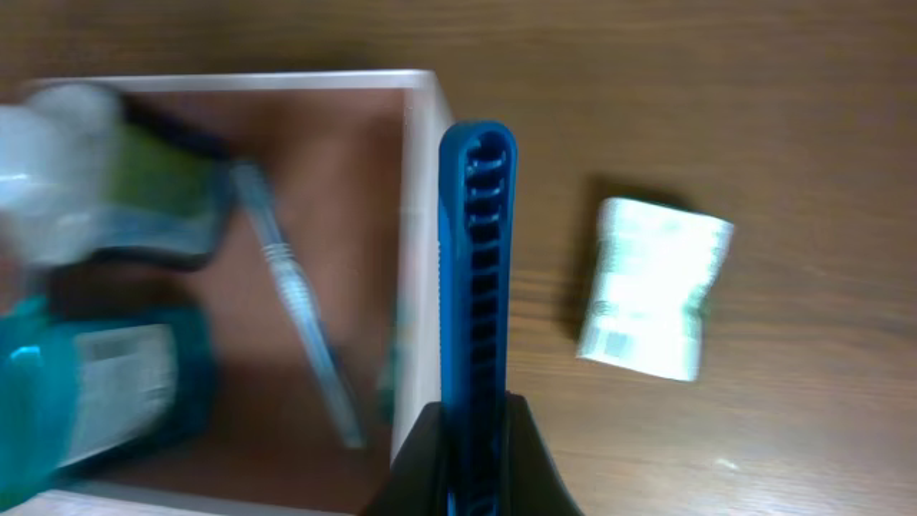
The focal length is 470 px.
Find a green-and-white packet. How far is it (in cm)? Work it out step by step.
Pixel: (664, 244)
Edges: (630, 368), (669, 209)
Size in pixels = √((669 - 630)² + (368 - 209)²) = 164 px
Actual size ≈ 8.2 cm
Distance from the camera = focal length · actual size / size in pixels = 470 · 8.2 / 164 = 23.5 cm
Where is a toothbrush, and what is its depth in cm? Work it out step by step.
Pixel: (252, 191)
Edges: (241, 161), (356, 447)
Size in pixels = √((356 - 241)² + (447 - 161)²) = 308 px
Actual size ≈ 19.2 cm
Distance from the camera = focal length · actual size / size in pixels = 470 · 19.2 / 308 = 29.3 cm
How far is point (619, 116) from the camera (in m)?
0.271
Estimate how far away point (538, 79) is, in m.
0.280
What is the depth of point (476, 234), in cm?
7.6
